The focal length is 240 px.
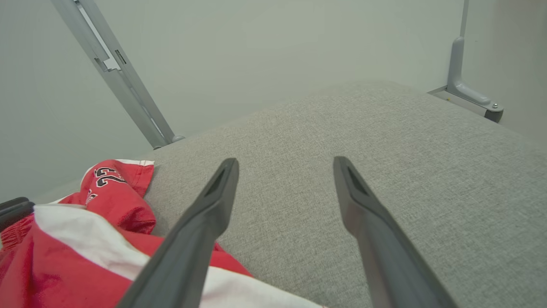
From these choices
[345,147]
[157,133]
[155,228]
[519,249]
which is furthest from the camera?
[157,133]

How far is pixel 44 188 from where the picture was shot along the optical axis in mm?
691

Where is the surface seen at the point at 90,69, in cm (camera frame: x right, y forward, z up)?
(-44.0, 56.0, 20.2)

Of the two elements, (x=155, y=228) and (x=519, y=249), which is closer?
(x=519, y=249)

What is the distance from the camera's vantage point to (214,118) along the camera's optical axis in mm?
708

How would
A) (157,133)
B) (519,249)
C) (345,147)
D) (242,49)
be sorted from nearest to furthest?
(519,249), (345,147), (242,49), (157,133)

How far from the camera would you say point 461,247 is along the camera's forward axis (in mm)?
156

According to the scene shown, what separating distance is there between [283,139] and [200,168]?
4.31 inches

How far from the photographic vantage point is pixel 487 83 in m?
0.90

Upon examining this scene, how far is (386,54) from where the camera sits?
2.363ft

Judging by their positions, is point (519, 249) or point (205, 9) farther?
point (205, 9)

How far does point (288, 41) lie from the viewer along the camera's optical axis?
634mm

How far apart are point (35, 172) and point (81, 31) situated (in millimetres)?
433

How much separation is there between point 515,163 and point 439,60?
0.76 metres

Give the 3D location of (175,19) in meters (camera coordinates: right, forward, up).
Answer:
(-0.230, 0.548, 0.317)

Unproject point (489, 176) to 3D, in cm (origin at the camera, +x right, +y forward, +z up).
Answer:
(17.9, 19.0, -1.8)

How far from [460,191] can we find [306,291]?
0.14 meters

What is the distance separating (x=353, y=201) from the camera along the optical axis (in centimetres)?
8.3

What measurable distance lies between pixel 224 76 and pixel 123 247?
0.56m

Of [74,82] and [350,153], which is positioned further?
[74,82]

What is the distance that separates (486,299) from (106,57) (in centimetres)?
73.9

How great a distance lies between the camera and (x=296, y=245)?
18.6 centimetres

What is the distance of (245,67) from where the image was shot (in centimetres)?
64.4
